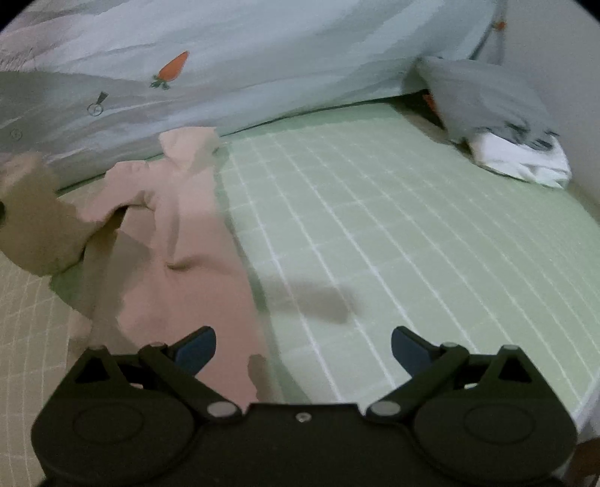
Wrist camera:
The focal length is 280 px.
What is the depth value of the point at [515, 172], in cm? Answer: 35.2cm.
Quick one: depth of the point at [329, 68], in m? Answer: 0.406m.
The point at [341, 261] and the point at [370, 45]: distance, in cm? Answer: 42.2cm.
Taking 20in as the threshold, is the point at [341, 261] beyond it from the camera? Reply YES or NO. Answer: NO.
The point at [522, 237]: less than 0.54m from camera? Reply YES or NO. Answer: YES.
